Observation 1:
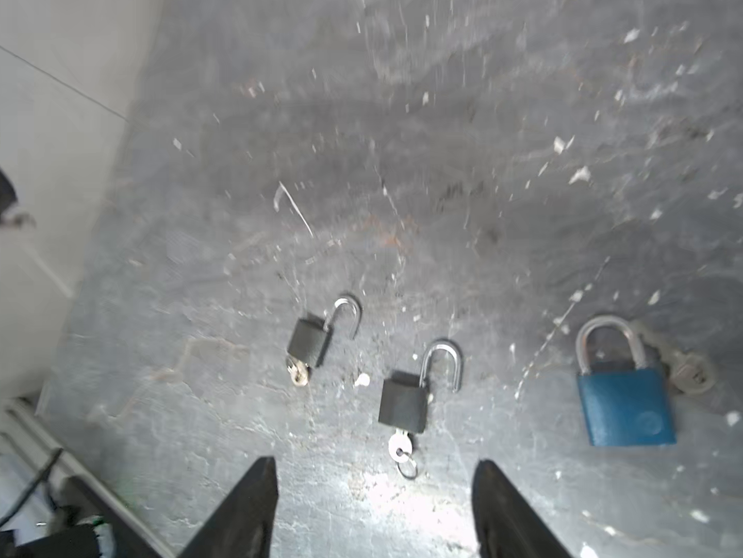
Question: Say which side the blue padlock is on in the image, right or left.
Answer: Right.

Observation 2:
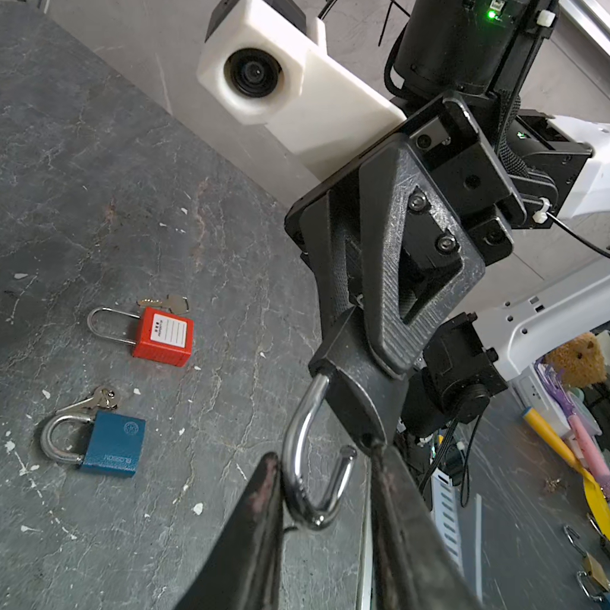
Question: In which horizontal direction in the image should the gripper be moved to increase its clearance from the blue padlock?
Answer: Right.

